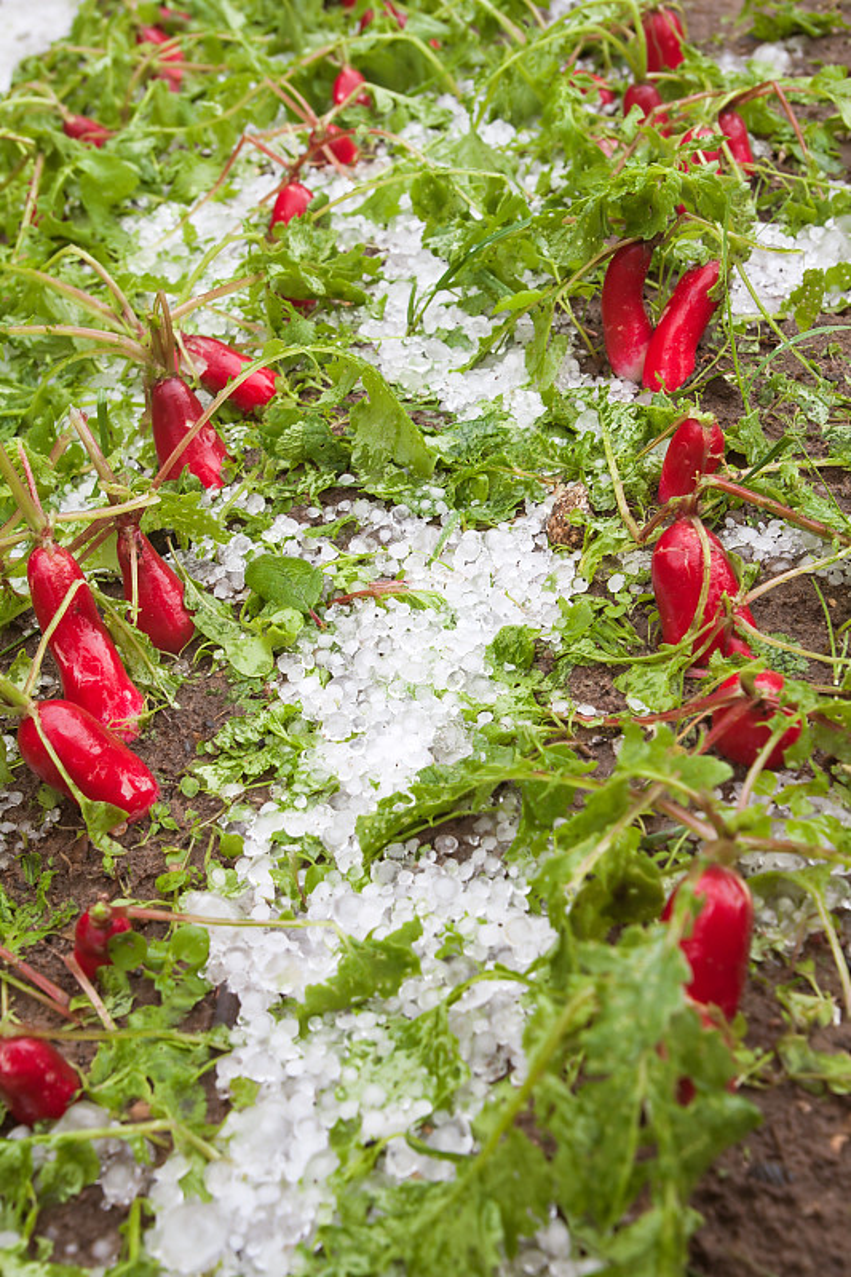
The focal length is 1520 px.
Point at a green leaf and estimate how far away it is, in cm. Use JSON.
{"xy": [364, 972], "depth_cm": 34.8}
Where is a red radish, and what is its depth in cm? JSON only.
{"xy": [82, 642], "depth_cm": 40.2}
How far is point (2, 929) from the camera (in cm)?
37.8
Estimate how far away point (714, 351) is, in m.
0.481
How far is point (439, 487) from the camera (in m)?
0.455
